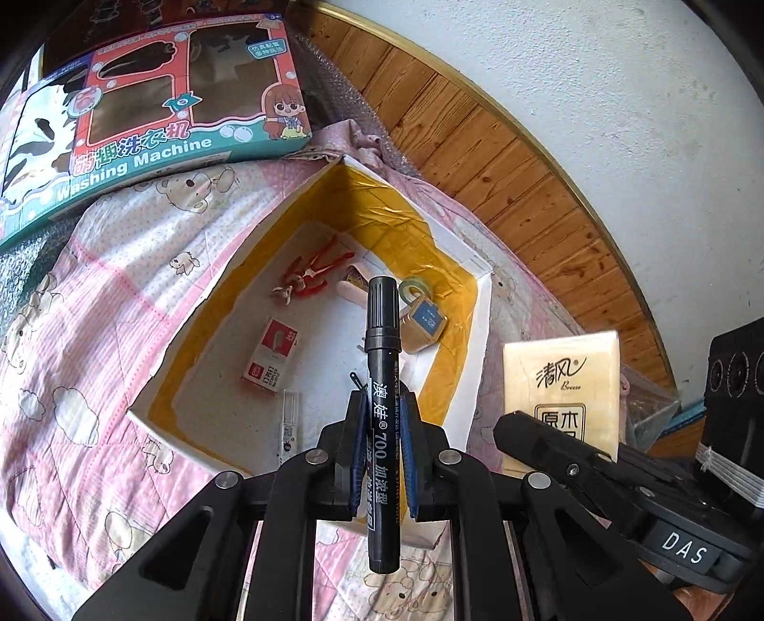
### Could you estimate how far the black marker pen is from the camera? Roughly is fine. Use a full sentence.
In this image, the depth of the black marker pen is roughly 0.12 m.

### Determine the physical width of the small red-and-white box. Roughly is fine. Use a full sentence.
The span of the small red-and-white box from edge to edge is 0.04 m.

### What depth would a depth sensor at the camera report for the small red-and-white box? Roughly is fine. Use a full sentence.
The range from the camera to the small red-and-white box is 0.27 m.

